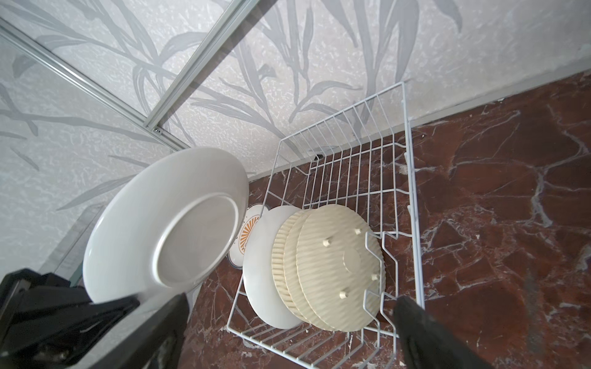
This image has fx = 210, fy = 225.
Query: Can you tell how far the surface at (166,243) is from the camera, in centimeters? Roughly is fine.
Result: From where the picture was taken, the surface at (166,243) is about 20 cm away.
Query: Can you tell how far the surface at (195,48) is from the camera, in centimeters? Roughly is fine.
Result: From where the picture was taken, the surface at (195,48) is about 49 cm away.
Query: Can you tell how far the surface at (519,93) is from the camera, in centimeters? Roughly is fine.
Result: From where the picture was taken, the surface at (519,93) is about 36 cm away.
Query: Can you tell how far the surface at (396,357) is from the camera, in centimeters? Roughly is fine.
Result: From where the picture was taken, the surface at (396,357) is about 30 cm away.
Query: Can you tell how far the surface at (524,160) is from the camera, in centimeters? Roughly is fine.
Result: From where the picture was taken, the surface at (524,160) is about 31 cm away.
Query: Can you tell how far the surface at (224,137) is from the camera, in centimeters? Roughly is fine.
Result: From where the picture was taken, the surface at (224,137) is about 74 cm away.
